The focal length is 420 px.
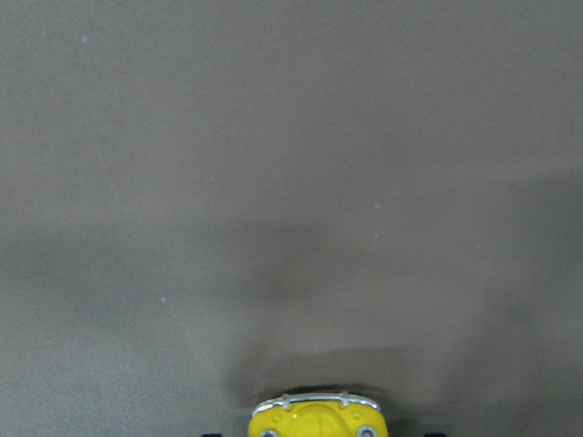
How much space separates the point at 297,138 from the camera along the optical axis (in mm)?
118

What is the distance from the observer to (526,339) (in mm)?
146

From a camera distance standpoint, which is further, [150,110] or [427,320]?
[427,320]

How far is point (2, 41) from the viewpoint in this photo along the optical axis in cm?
10.7

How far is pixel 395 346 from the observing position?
0.145m

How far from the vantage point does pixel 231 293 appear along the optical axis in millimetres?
136

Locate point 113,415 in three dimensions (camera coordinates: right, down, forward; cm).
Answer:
(-6.5, 7.1, 15.3)

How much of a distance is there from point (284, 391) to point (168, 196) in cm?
8.1

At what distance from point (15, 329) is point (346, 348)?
110 mm

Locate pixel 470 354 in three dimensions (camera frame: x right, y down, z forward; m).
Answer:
(0.062, 0.047, 0.147)

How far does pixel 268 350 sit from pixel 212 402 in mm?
31

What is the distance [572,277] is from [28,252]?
0.172m

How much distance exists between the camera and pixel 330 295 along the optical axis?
0.450 feet

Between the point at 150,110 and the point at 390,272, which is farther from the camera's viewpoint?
the point at 390,272

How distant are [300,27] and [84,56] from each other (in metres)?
0.056

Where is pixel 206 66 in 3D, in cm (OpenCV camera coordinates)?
(-2.2, -4.0, 11.1)

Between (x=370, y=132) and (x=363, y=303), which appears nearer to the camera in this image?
(x=370, y=132)

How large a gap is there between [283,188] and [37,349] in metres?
0.100

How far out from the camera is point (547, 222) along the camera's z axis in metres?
0.130

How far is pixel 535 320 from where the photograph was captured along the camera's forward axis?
14.3 cm

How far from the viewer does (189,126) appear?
116 mm
